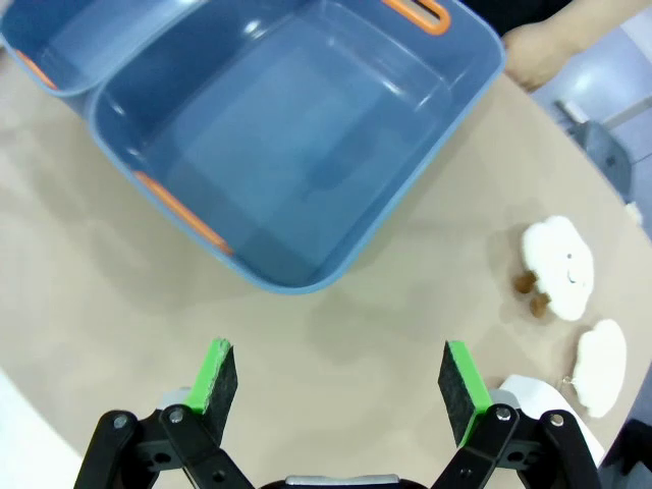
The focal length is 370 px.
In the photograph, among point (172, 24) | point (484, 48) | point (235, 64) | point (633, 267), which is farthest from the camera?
point (633, 267)

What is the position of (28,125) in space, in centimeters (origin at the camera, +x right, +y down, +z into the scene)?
(-32.3, -13.6, 28.7)

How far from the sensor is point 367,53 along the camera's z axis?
32.7cm

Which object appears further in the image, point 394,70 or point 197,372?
point 394,70

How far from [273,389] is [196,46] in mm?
291

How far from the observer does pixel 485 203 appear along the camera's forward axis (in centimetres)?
32.6

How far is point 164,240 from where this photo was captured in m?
0.294

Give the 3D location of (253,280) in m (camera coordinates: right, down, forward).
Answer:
(-0.041, 0.016, 0.203)

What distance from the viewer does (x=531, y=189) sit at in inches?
13.16

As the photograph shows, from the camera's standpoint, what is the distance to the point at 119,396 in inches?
10.83

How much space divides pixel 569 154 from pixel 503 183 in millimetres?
115

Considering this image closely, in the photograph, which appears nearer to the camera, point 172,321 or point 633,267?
point 172,321

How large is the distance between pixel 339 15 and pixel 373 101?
0.360 feet

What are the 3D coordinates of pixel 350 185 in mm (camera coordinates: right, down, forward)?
(20, -56, 308)

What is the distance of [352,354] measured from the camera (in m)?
0.299

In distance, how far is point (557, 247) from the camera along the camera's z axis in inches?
11.08

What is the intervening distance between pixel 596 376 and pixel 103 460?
1.448ft

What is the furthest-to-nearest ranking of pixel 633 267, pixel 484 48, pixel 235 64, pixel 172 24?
pixel 633 267 → pixel 235 64 → pixel 484 48 → pixel 172 24

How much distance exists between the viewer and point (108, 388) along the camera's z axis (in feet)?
0.901

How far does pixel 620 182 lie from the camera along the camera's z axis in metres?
0.977

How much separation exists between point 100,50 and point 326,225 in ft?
0.995

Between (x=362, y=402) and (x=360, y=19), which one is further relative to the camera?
(x=360, y=19)

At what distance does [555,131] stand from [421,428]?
0.348m
